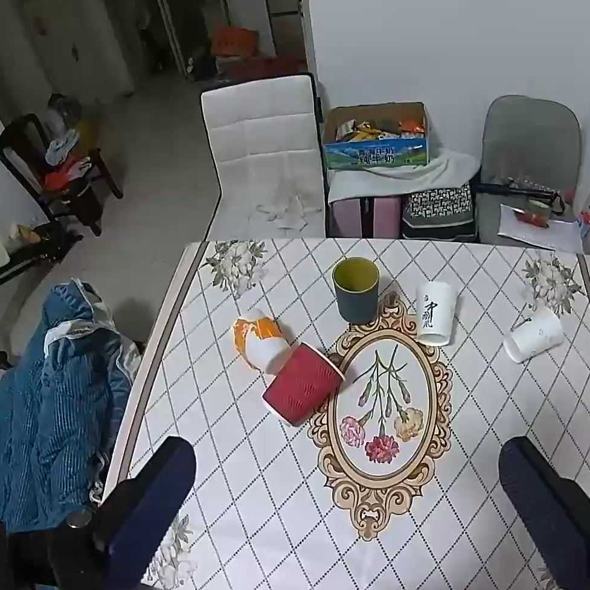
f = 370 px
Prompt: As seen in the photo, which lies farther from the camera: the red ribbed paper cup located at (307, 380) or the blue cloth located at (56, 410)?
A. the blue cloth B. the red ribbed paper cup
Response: A. the blue cloth

